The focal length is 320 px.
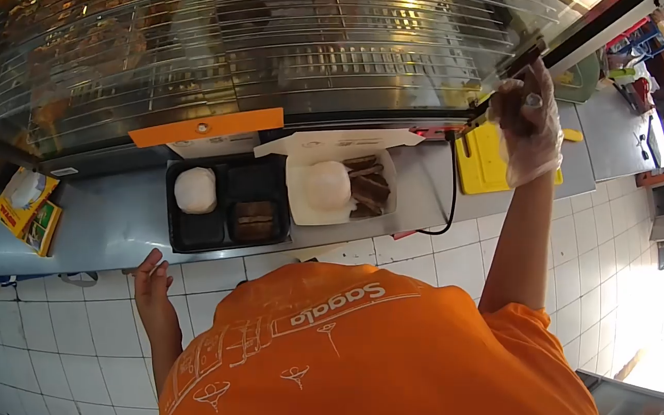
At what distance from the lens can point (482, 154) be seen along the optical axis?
66.1 cm

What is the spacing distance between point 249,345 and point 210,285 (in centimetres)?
120.9

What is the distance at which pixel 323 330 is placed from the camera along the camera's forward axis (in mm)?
220

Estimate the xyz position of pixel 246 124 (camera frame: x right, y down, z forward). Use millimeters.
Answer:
(-111, -108, 393)

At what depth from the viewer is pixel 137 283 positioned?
37.4 centimetres

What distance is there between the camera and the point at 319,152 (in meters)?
0.57

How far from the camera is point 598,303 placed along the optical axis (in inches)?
63.39

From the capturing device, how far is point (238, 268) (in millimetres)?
1324

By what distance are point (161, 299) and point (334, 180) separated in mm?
341

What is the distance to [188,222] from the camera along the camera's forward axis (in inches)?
21.42

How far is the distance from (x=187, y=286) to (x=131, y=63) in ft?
3.75

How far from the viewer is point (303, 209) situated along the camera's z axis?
21.15 inches

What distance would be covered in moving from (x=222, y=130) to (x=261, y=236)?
221 mm

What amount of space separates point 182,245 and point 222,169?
0.16 meters

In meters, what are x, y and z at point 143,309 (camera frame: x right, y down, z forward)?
(-0.251, 0.139, 0.356)

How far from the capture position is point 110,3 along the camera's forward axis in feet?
1.13

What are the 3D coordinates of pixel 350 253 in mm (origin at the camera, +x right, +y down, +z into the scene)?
(84, 212, 1459)
